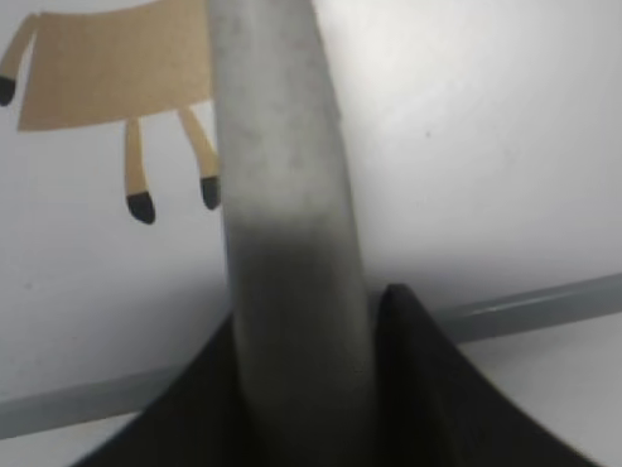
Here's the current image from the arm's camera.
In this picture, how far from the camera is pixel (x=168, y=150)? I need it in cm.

13.3 cm

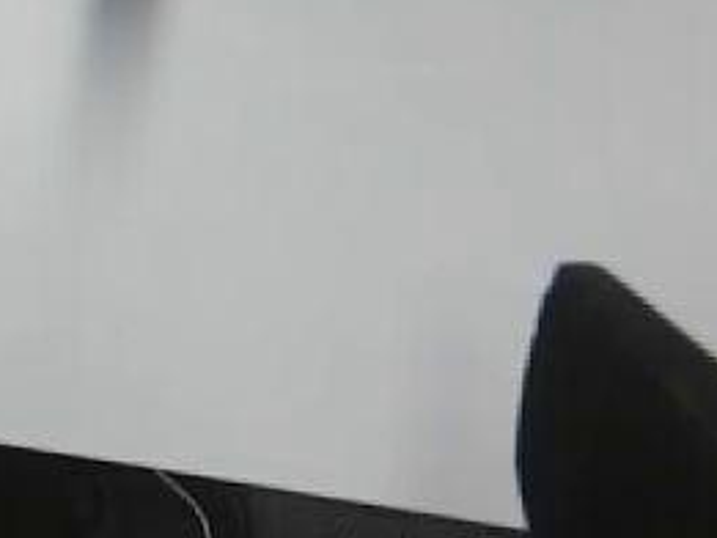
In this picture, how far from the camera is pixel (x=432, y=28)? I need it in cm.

36.2 cm

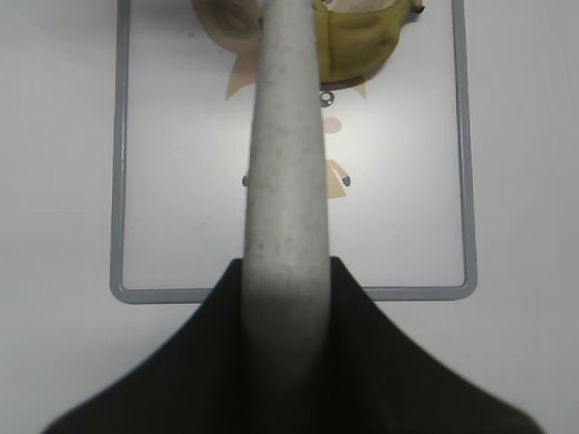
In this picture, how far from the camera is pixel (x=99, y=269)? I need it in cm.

28.5 cm

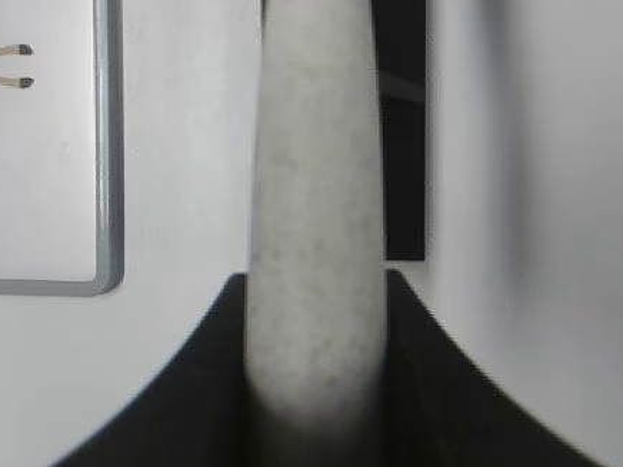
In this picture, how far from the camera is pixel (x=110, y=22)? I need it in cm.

34.9 cm

